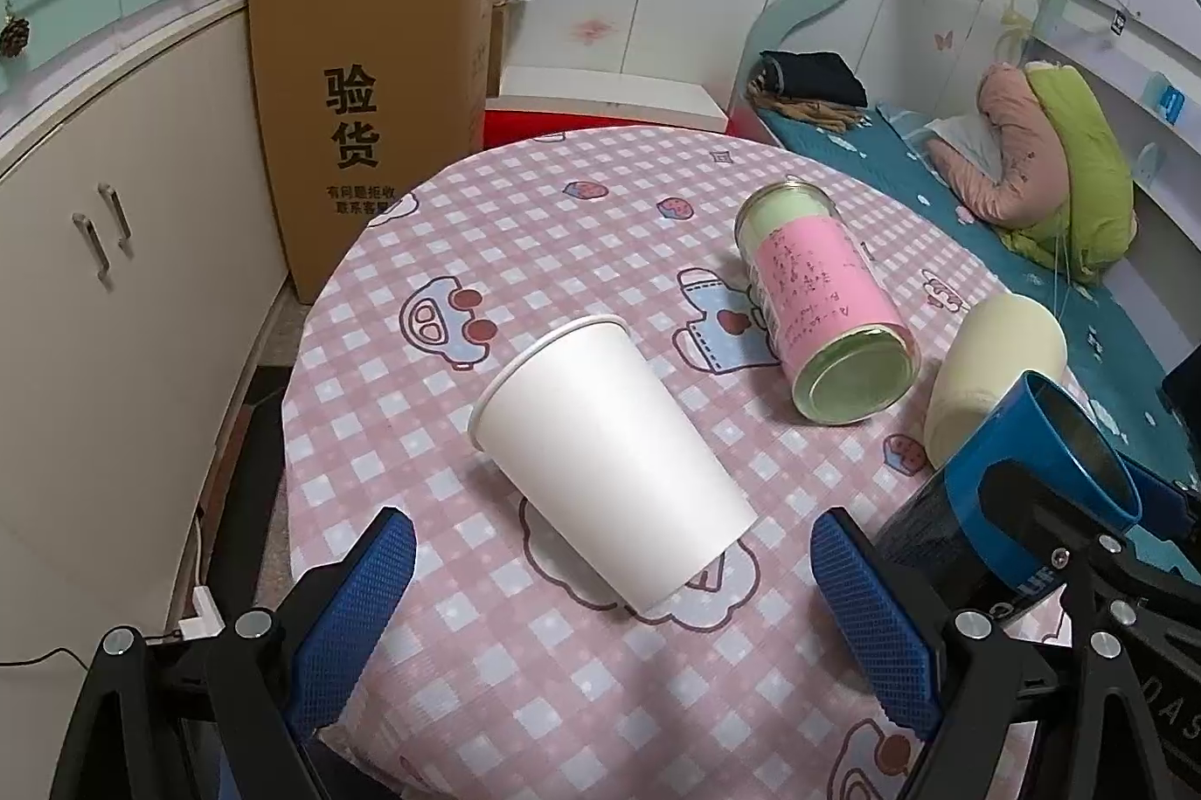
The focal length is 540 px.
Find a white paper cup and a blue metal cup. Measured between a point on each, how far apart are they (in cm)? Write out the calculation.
White paper cup: pixel (579, 423), depth: about 16.2 cm
Blue metal cup: pixel (940, 534), depth: about 13.7 cm
Difference in the image plane: about 11.5 cm
Depth difference = 16.2 - 13.7 = 2.5 cm
Distance = sqrt(difference in the image plane^2 + depth difference^2) = sqrt(11.5^2 + 2.5^2) = 11.8 cm
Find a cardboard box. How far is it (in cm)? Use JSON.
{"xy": [371, 41], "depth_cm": 74.2}
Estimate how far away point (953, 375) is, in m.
0.228
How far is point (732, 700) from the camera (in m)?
0.161
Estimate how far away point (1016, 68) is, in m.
1.099
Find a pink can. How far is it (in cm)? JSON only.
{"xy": [847, 352], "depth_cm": 21.8}
